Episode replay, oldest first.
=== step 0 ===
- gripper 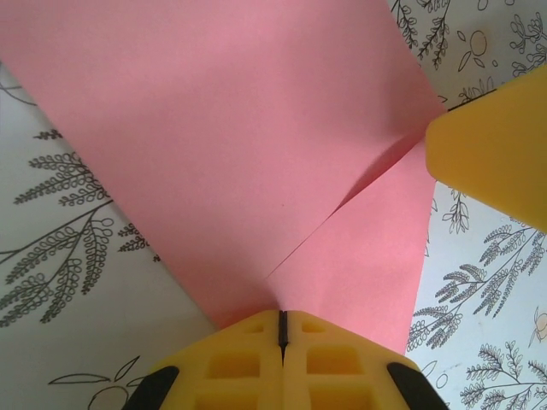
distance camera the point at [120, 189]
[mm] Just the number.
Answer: 75
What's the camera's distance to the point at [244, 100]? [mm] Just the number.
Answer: 85
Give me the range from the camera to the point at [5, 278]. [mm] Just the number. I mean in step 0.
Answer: 67
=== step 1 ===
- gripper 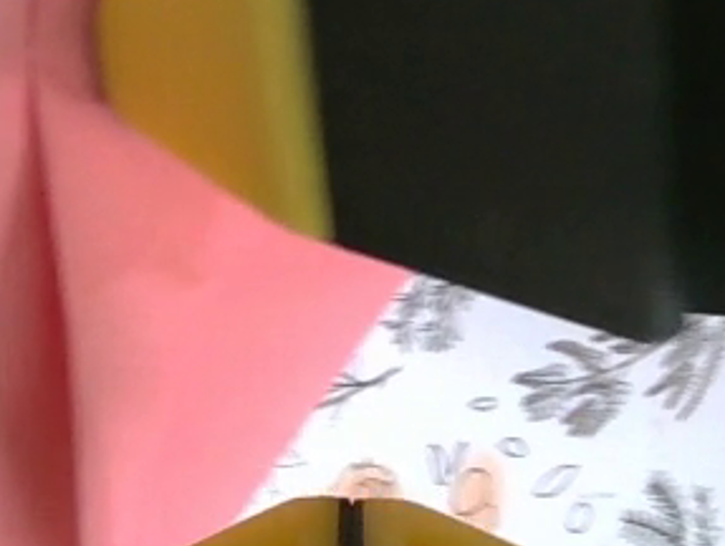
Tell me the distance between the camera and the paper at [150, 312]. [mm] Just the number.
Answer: 127
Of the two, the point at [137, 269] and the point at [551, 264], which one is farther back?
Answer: point at [137, 269]
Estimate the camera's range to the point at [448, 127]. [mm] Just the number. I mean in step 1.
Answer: 88
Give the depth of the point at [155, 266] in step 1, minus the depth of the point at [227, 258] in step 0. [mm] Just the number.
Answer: 40
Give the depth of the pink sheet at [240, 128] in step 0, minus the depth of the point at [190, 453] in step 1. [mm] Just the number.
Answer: -48
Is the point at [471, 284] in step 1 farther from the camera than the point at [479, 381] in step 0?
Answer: No.
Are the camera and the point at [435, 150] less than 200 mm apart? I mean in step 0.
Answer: Yes.
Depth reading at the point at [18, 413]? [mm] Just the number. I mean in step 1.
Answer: 117
